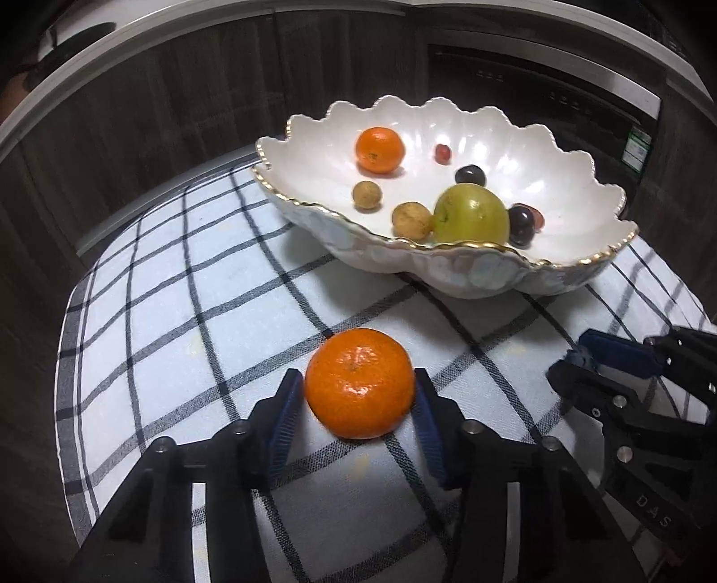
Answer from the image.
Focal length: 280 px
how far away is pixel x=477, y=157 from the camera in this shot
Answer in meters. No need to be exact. approximately 0.25 m
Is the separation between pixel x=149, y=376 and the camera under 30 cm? yes
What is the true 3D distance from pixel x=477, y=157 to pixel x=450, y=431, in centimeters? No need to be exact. approximately 29 cm
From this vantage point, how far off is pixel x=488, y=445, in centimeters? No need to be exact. approximately 7 cm
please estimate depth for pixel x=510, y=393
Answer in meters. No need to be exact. approximately 0.12 m
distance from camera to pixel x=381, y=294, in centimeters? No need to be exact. approximately 16 cm
